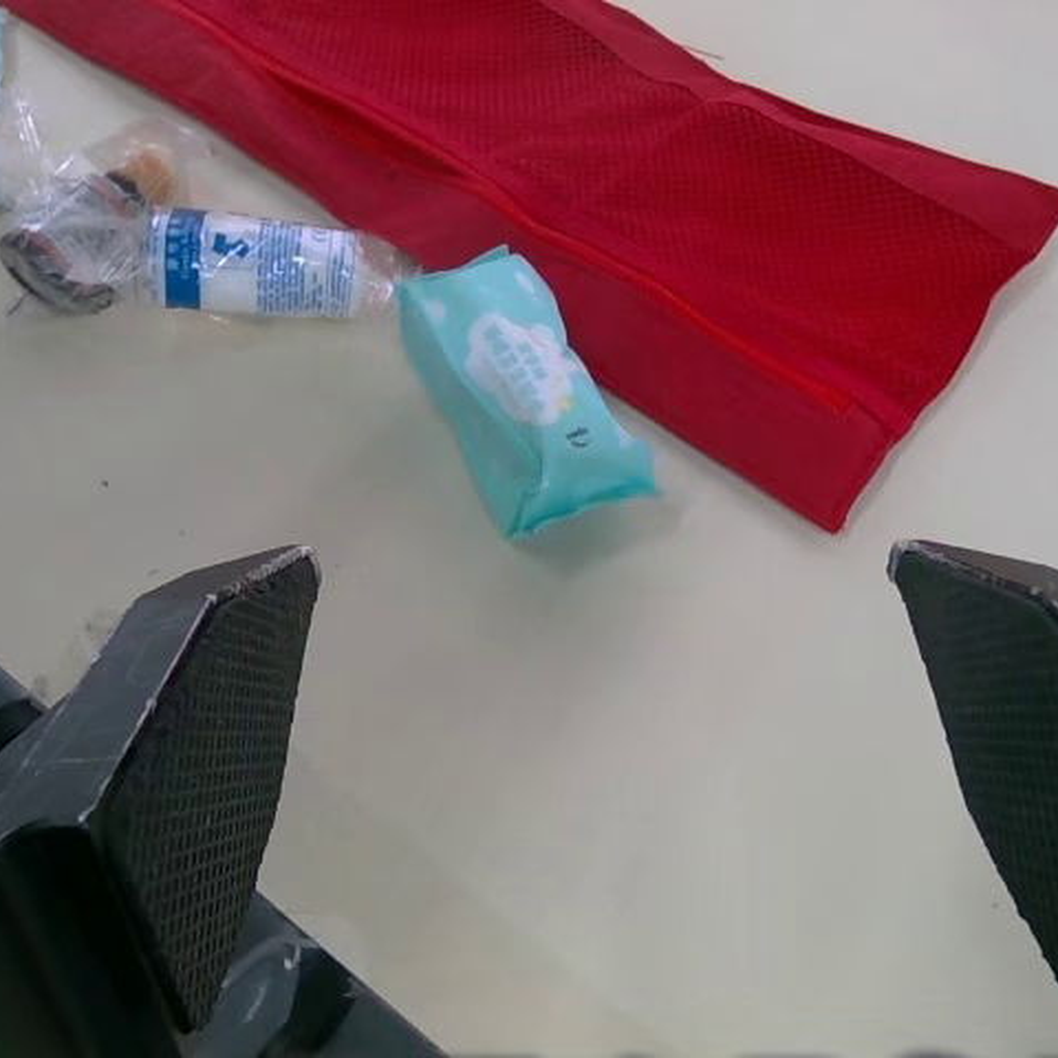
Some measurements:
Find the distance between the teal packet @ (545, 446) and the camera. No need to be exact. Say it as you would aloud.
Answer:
nine inches
